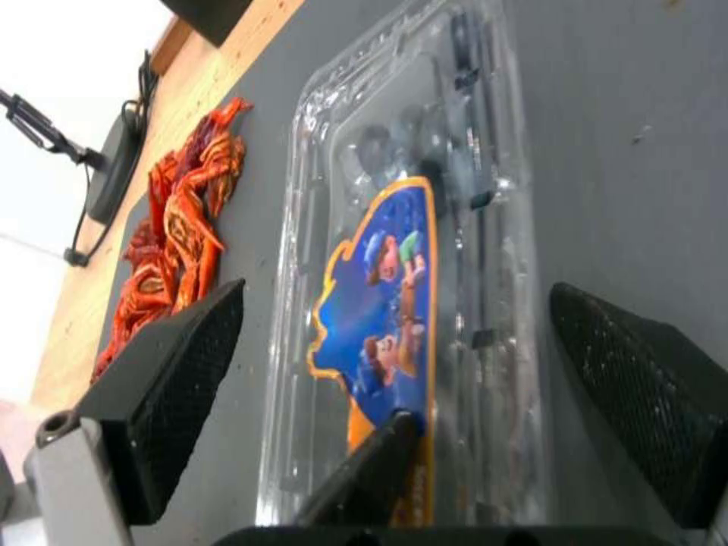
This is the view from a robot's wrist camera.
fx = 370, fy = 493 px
> What's the length of the vector from point <403, 25> to point <456, 224>? Answer in mm.
113
> Give an estimate of the distance between point <325, 347> and point <403, 410>. Answer in mm.
42
> Please give distance of point <302, 83> from point <60, 371>. Answer in mm.
526
> What depth would a depth sensor at the camera report for point <325, 347>? Answer in mm.
147
> depth from camera for point <403, 25>
Answer in mm.
203
> which is nearer, point <60, 371> or point <456, 224>
point <456, 224>
> What's the distance to point <563, 305> from the camera position? Answer in mm.
110
